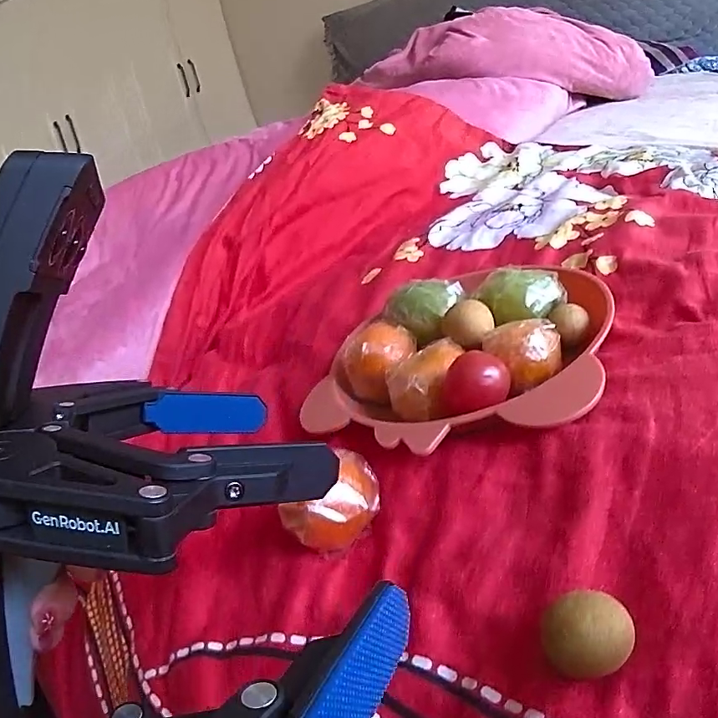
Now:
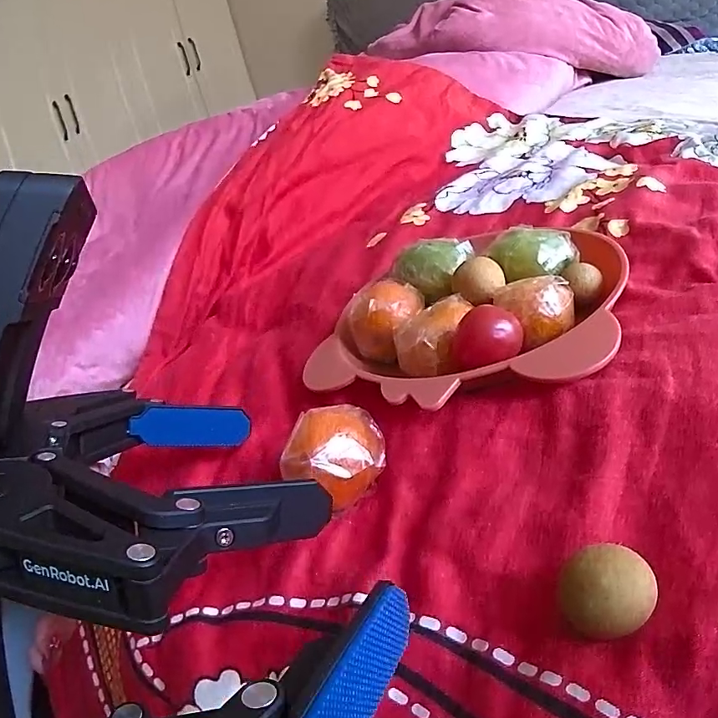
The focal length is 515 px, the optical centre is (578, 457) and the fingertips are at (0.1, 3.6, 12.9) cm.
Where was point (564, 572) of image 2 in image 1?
[546, 616]
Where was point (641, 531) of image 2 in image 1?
[622, 574]
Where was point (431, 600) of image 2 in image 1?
[423, 639]
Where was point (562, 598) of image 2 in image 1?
[544, 641]
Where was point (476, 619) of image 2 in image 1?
[466, 658]
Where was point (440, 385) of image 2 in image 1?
[431, 430]
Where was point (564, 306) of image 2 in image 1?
[551, 350]
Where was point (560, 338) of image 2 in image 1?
[547, 383]
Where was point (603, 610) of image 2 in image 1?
[582, 653]
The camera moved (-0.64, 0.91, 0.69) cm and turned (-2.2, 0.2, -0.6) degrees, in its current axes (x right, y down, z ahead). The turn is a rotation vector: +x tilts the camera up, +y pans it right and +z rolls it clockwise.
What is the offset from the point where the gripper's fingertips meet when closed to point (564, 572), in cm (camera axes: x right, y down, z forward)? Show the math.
In image 1: (546, 616)
Lens distortion: too large to triangulate
Depth ≈ 14.0 cm
Right of the camera = (x - centre x) * depth / focal length = (564 - 578) * 14.0 / 515 = -0.4 cm
Down from the camera = (y - centre y) * depth / focal length = (572 - 457) * 14.0 / 515 = 3.1 cm
From the fingertips = (right, down, depth) - fingertips = (-0.4, 3.1, 14.0) - (0.1, 3.6, 12.9) = (-0.5, -0.5, 1.1) cm
Between the fingers? maybe
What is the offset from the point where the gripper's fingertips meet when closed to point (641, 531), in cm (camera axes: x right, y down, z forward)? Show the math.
In image 1: (622, 574)
Lens distortion: too large to triangulate
Depth ≈ 15.4 cm
Right of the camera = (x - centre x) * depth / focal length = (641 - 578) * 15.4 / 515 = 1.9 cm
Down from the camera = (y - centre y) * depth / focal length = (531 - 457) * 15.4 / 515 = 2.2 cm
From the fingertips = (right, down, depth) - fingertips = (1.9, 2.2, 15.4) - (0.1, 3.6, 12.9) = (1.8, -1.4, 2.5) cm
Between the fingers? no
